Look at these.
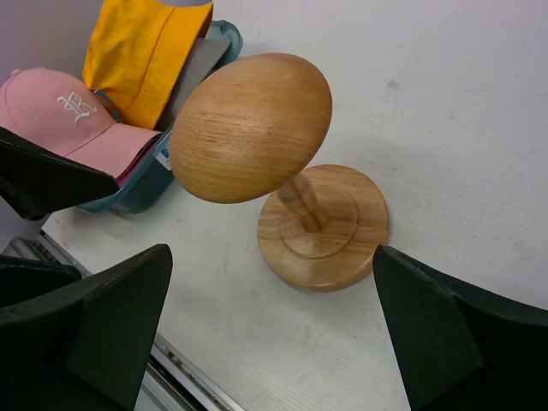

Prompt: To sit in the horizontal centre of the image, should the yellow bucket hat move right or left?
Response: Right.

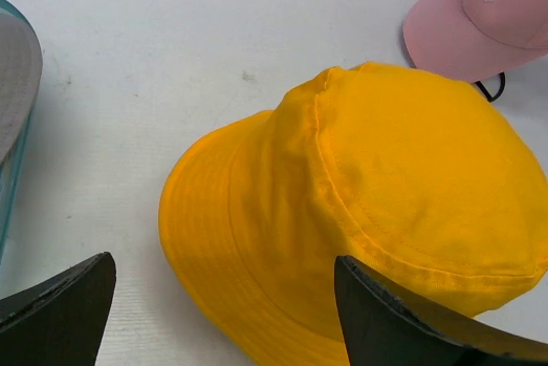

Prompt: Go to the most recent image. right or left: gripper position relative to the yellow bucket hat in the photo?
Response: Left.

